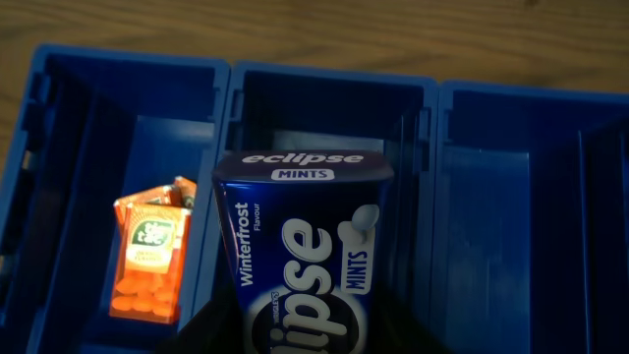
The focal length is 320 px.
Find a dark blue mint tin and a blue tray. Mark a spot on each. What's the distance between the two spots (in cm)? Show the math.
Dark blue mint tin: at (306, 245), depth ≈ 6.3 cm
Blue tray: at (431, 93), depth ≈ 15.3 cm
Difference across the image ≈ 7.9 cm
Depth difference = 15.3 - 6.3 = 9.0 cm
Total distance = sqrt(difference across the image^2 + depth difference^2) = sqrt(7.9^2 + 9.0^2) = 12.0 cm
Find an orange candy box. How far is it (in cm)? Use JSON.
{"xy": [147, 261], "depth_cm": 17.0}
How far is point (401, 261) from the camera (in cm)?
15.3
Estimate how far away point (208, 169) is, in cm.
14.7
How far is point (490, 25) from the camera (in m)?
0.246
